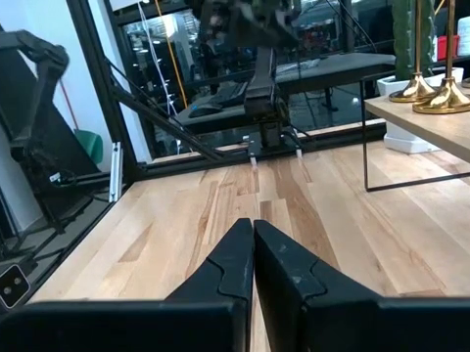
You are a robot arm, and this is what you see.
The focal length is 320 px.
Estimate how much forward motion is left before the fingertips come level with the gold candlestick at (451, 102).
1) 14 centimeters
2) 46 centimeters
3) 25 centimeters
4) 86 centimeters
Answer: 3) 25 centimeters
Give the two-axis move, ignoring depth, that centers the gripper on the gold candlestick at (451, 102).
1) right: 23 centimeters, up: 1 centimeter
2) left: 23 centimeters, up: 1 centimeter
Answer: 1) right: 23 centimeters, up: 1 centimeter
